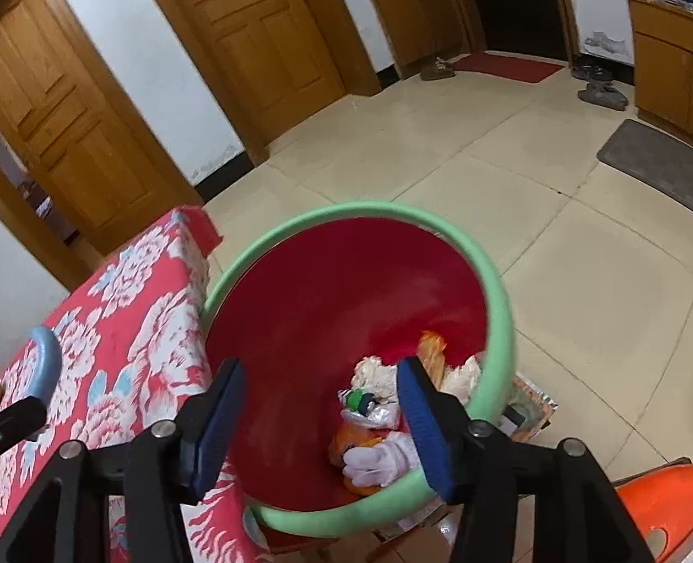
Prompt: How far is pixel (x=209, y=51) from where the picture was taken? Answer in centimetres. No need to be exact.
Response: 144 centimetres or so.

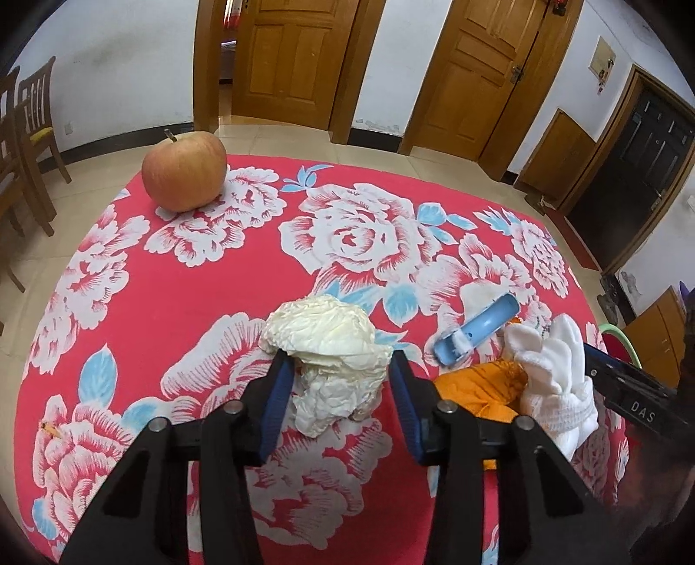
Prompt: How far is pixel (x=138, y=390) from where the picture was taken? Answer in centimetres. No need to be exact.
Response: 10 centimetres or so.

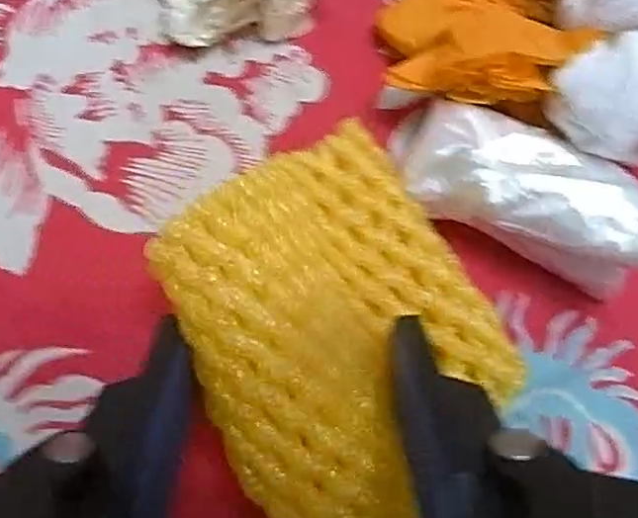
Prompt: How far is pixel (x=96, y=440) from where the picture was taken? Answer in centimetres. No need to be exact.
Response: 8 centimetres or so.

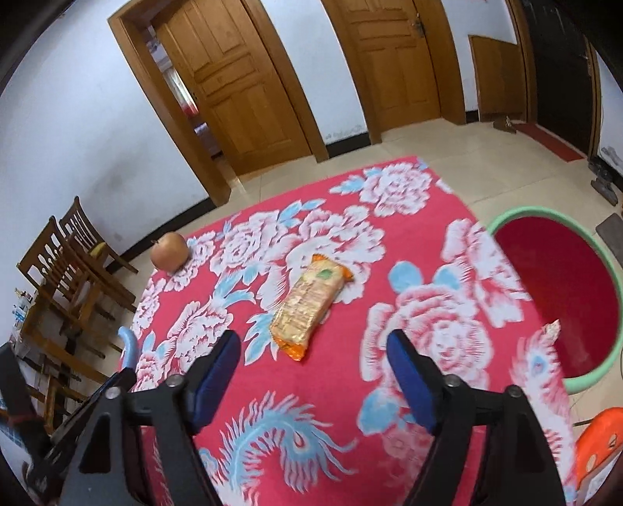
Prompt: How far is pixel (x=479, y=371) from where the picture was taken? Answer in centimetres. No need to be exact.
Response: 14 centimetres or so.

